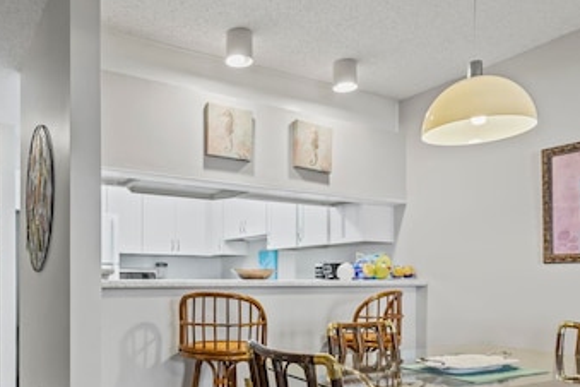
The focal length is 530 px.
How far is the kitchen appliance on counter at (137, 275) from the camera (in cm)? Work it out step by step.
Edge pixels: (118, 274), (156, 274)
Actual span ≈ 37.5 cm
Span in pixels = 156 - 118 = 38 px
Depth = focal length * actual span / span in pixels = 530 * 37.5 / 38 = 523.0 cm
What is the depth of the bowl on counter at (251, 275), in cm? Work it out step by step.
Edge pixels: (233, 272), (274, 272)
Actual span ≈ 26.1 cm
Span in pixels = 274 - 233 = 41 px
Depth = focal length * actual span / span in pixels = 530 * 26.1 / 41 = 337.4 cm
